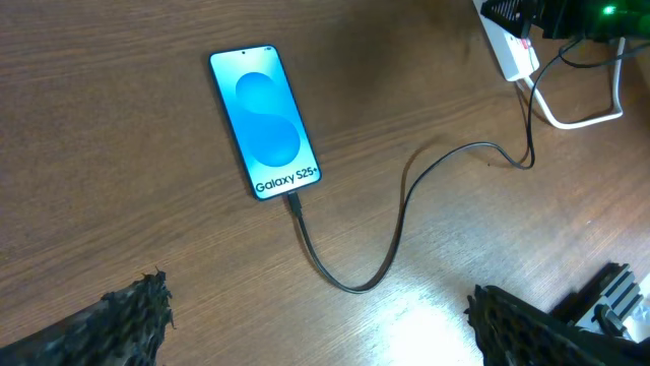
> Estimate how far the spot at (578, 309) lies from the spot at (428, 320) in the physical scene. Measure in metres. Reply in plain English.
Between the spot at (428, 320) and the spot at (578, 309), the distance is 0.268 m.
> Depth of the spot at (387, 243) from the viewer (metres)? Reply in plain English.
The camera is separated from the spot at (387, 243) by 0.383 m.
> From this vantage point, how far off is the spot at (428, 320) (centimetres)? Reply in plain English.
The camera sees the spot at (428, 320) at a depth of 38.6 cm.
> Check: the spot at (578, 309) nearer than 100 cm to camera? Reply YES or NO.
YES
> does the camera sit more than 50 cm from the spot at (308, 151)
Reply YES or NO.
NO
